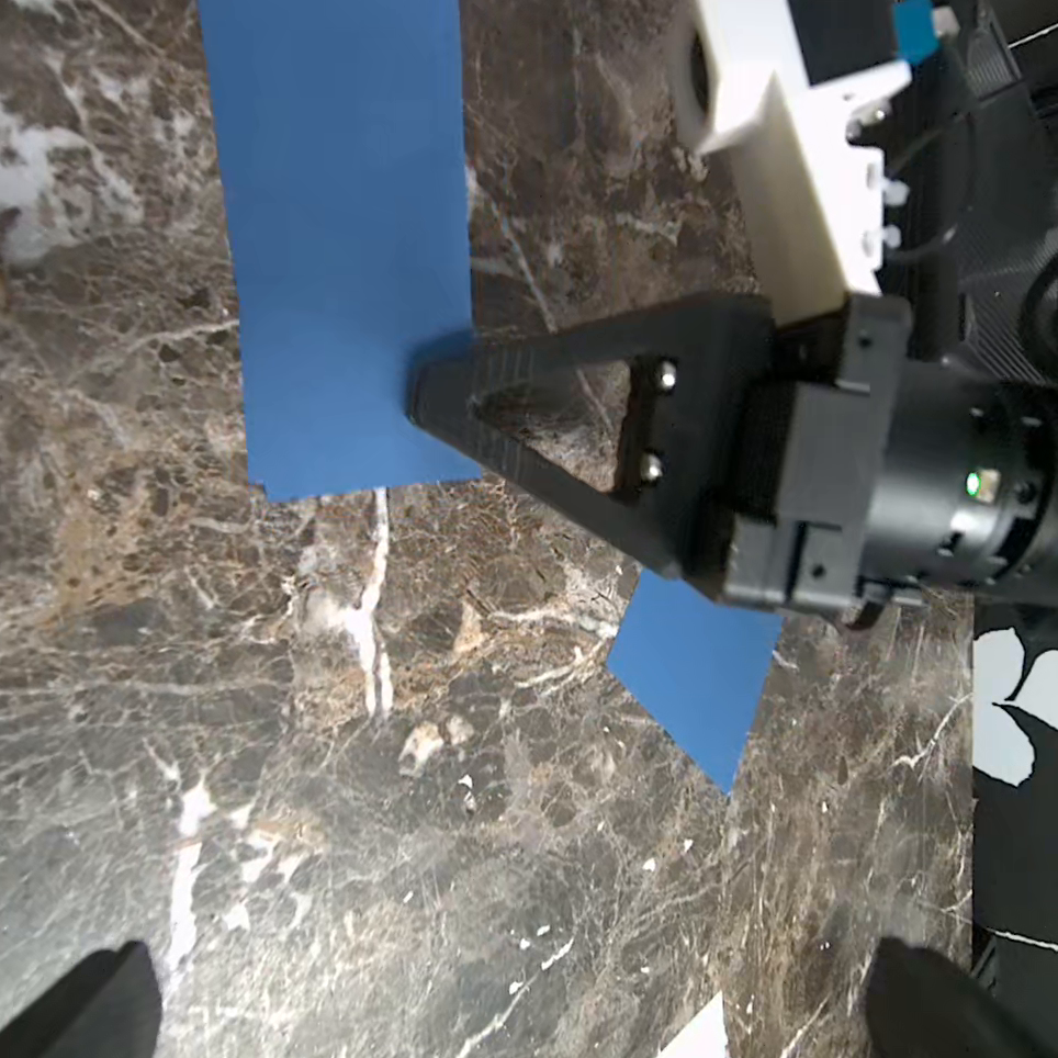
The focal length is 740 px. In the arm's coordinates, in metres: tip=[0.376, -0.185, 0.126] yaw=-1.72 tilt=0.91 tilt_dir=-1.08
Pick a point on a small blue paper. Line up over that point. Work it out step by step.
Small blue paper: at (693, 648)
Spot straight below the gripper: (184, 806)
Offset right in the picture ≈ 0.219 m
Offset up in the picture ≈ 0.020 m
Picture right, in the arm's axes = (cos(yaw), sin(yaw)) = (cos(-1.72), sin(-1.72)) = (-0.149, -0.989)
Picture up, in the arm's axes = (-sin(yaw), cos(yaw)) = (0.989, -0.149)
Move = offset right × picture right + offset up × picture up = 0.219 × (-0.149, -0.989) + 0.020 × (0.989, -0.149) = (-0.013, -0.220) m
Target = tip + move = (0.376, -0.185) + (-0.013, -0.220) = (0.363, -0.405) m
Length of the move = √((-0.013)² + (-0.220)²) = 0.220 m
Lined up before the move (within 0.02 m)? 0.220 ≥ 0.02, so no
